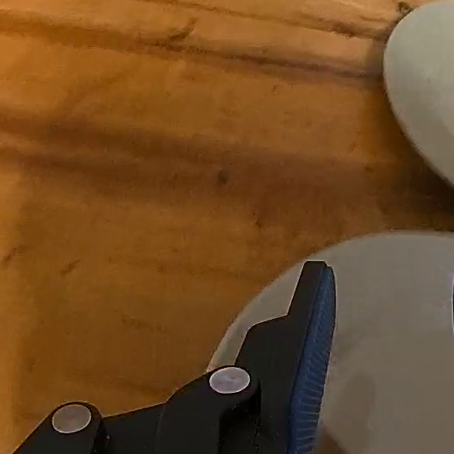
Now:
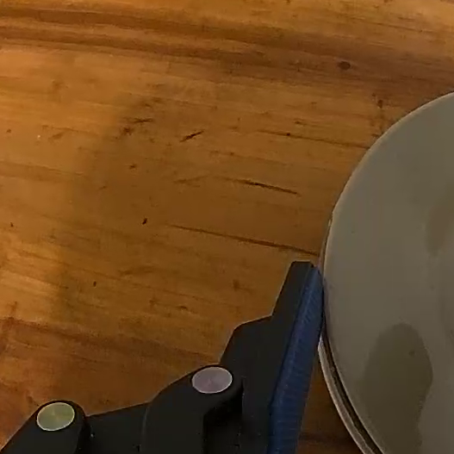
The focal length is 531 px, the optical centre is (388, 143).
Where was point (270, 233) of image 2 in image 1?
[151, 378]
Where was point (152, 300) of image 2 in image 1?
hidden
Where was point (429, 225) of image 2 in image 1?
hidden
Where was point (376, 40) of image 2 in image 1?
[259, 141]
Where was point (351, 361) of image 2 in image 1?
out of view
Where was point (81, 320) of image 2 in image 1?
out of view
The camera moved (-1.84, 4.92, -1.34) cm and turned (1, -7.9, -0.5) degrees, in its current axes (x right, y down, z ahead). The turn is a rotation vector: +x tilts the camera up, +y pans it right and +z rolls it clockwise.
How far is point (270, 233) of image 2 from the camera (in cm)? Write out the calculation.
Match in image 1: (151, 378)
Lens distortion: too large to triangulate
Depth ≈ 17.0 cm
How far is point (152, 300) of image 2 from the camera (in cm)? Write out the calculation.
Match in image 1: hidden, so can't triangulate
Depth ≈ 14.8 cm
